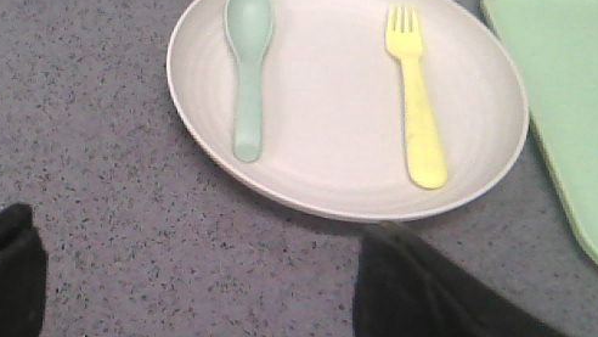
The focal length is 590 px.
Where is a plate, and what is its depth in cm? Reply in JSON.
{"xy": [331, 162], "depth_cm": 36.2}
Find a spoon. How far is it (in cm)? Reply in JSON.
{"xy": [247, 9], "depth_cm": 42.3}
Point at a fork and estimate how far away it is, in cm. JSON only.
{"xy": [426, 161], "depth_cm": 35.4}
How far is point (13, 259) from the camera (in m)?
0.094
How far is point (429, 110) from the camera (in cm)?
37.9
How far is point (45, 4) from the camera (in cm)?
44.6
